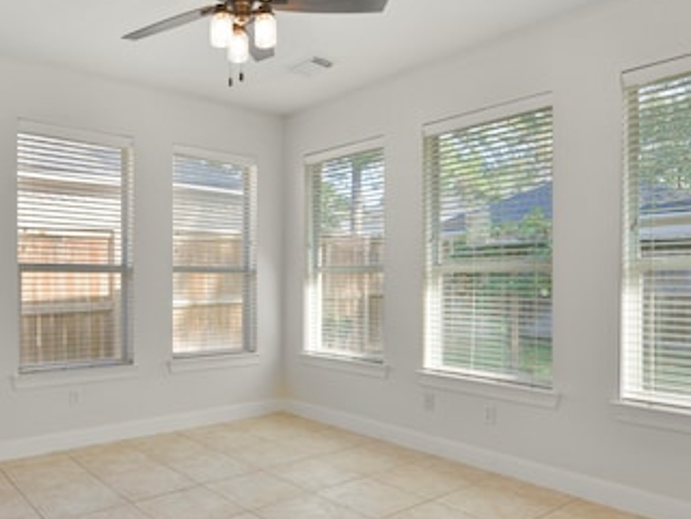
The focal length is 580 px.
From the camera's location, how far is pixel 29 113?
384 centimetres

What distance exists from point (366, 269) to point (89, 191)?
7.66ft

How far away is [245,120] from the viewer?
5304 millimetres

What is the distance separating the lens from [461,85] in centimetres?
434

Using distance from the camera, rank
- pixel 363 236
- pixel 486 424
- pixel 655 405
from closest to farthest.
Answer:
1. pixel 655 405
2. pixel 486 424
3. pixel 363 236

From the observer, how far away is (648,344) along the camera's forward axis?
3609 mm

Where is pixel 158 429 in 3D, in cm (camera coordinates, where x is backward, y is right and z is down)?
(-452, -154, 139)

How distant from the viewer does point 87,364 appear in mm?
4150

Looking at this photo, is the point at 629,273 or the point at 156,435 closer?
the point at 629,273

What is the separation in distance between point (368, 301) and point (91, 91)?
2.79m

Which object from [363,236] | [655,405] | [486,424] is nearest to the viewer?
[655,405]

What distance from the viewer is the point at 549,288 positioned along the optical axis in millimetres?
3938

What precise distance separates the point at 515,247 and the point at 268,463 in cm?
219

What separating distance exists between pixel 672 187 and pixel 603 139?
1.44ft

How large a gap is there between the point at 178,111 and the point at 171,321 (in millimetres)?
1781

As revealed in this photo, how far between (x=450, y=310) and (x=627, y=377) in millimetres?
1179

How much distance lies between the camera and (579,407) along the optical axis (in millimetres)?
3762

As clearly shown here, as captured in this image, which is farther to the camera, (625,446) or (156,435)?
(156,435)

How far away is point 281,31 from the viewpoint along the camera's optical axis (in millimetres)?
3713

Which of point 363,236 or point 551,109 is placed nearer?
point 551,109

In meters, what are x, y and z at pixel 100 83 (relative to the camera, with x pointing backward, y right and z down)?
(-4.26, -1.92, -1.38)

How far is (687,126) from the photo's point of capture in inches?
138

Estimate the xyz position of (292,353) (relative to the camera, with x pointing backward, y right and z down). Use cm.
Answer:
(-552, -54, 90)
